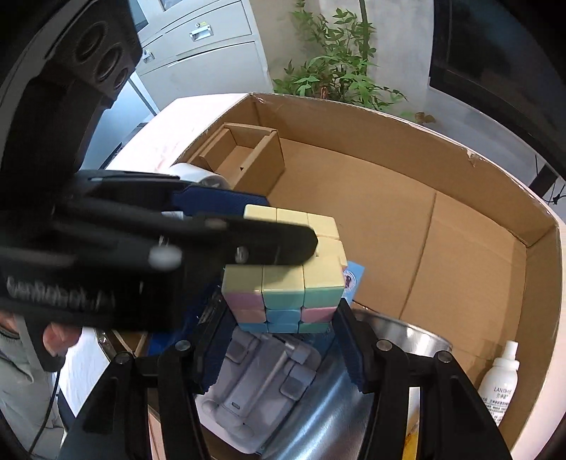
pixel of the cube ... <283, 283>
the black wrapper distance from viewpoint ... Black wrapper not visible
